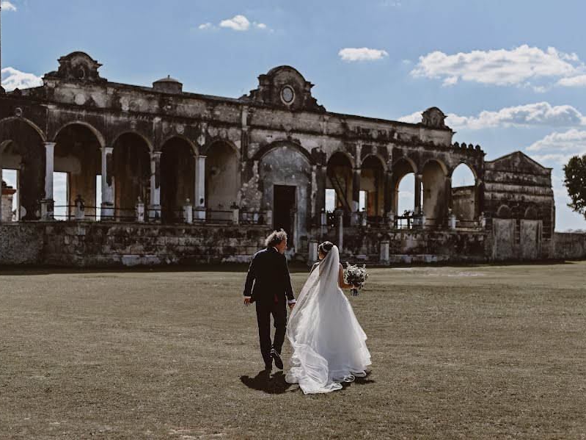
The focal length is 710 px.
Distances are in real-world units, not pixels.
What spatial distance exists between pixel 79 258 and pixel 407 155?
62.1 ft

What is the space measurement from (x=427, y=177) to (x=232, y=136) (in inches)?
563

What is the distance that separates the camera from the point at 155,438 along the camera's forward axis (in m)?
5.77

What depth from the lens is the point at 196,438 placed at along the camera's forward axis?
5.78 m

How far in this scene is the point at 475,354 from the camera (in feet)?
31.3

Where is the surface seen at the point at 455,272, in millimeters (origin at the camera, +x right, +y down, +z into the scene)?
(6017, 1960, 26489)

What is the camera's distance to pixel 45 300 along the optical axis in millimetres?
15030

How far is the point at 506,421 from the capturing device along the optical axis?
6349mm

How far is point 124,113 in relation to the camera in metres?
28.9

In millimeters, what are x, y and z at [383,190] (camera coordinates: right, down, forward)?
(4927, -1590, 38618)

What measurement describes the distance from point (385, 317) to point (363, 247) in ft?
64.5

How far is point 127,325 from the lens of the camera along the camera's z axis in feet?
38.8

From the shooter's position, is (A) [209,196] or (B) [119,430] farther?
(A) [209,196]

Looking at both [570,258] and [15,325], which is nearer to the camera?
[15,325]

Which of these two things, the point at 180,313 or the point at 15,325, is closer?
the point at 15,325

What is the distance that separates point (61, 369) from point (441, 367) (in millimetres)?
4492

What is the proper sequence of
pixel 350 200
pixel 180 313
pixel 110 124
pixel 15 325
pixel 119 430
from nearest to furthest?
pixel 119 430
pixel 15 325
pixel 180 313
pixel 110 124
pixel 350 200

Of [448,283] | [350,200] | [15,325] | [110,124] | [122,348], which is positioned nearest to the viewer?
[122,348]

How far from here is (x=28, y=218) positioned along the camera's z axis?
93.4 ft

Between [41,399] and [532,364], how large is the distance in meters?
5.76

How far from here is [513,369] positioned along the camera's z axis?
8.52 metres

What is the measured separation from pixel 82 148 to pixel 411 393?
89.3ft

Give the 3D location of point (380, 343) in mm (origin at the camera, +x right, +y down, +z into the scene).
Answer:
(1285, 1814, 10491)
